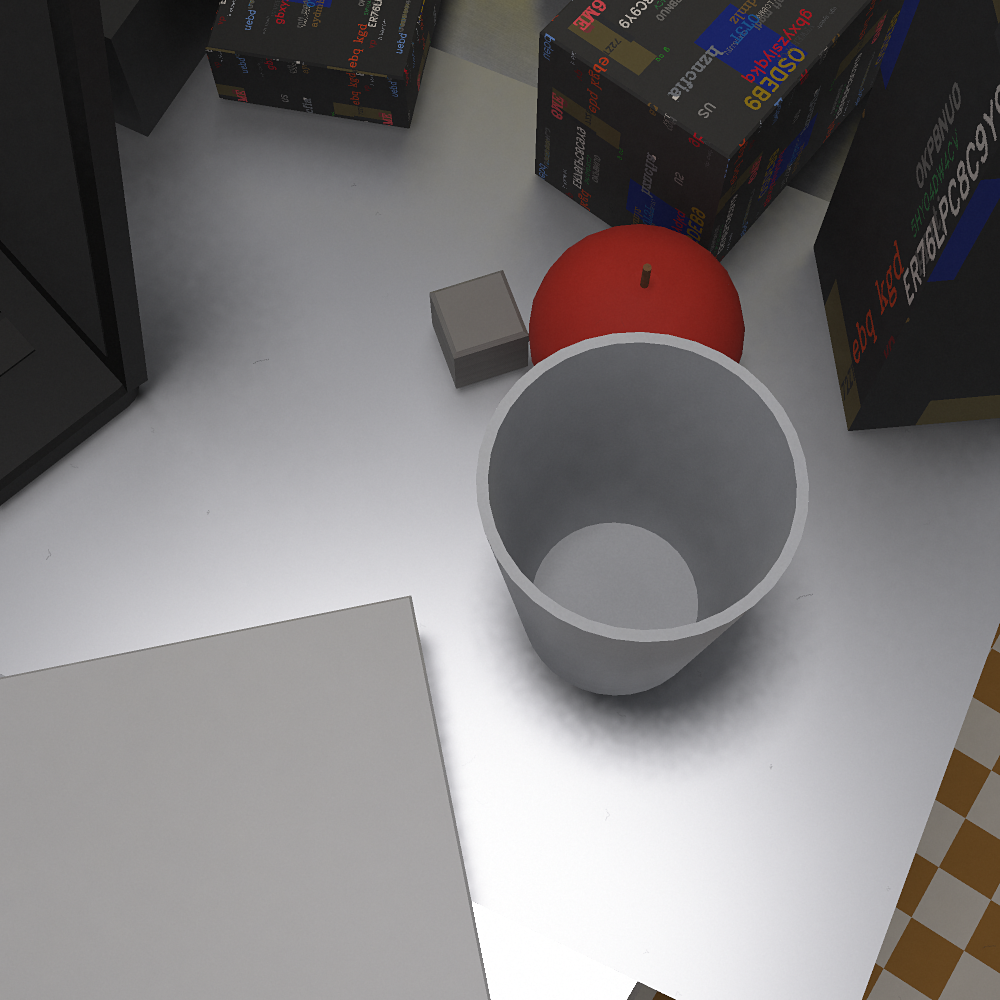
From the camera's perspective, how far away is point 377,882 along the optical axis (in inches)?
16.08

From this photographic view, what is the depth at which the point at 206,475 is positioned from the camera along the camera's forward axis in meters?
0.496

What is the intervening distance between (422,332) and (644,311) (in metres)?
0.095

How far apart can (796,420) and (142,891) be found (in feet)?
0.822

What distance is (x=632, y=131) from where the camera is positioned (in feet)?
1.543

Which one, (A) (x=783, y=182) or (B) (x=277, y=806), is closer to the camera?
(B) (x=277, y=806)

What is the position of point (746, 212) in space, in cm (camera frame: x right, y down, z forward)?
(8.2, -9.5, 50.8)

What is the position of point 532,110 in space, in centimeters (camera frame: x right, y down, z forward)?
(1.2, -13.9, 54.5)

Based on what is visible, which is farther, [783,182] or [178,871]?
[783,182]

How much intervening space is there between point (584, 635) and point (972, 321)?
5.96 inches

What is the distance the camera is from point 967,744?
3.948 ft

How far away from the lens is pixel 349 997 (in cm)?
39.8

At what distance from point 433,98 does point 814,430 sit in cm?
18.1

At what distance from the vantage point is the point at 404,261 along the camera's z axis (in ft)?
1.717

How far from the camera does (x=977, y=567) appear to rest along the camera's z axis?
48.4cm

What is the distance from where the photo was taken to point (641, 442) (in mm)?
439

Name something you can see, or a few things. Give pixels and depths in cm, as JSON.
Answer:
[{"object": "cup", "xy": [638, 504], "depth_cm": 47.2}]

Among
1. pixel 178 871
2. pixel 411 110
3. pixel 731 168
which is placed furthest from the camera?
pixel 411 110
